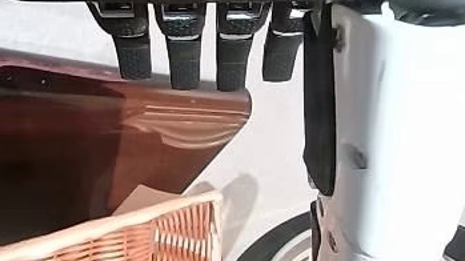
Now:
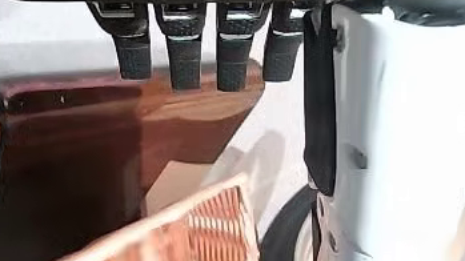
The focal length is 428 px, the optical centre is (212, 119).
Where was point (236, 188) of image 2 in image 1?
[209, 204]
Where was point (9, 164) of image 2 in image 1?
out of view
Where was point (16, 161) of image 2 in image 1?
out of view
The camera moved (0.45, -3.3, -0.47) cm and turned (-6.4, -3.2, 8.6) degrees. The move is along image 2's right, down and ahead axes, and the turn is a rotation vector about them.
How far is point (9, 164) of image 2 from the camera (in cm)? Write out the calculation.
Same point in image 1: out of view, so can't triangulate
Estimated depth ≈ 34.0 cm
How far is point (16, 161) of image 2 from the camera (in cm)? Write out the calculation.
Same point in image 1: out of view, so can't triangulate
Estimated depth ≈ 34.2 cm
